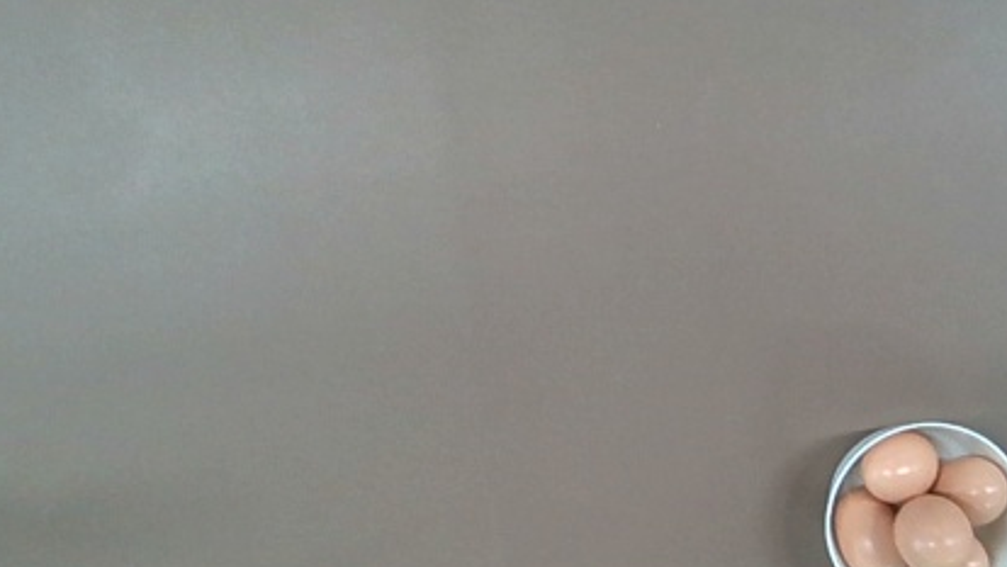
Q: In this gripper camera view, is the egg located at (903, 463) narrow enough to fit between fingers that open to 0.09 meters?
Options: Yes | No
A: Yes
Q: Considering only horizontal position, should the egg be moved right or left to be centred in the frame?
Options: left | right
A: left
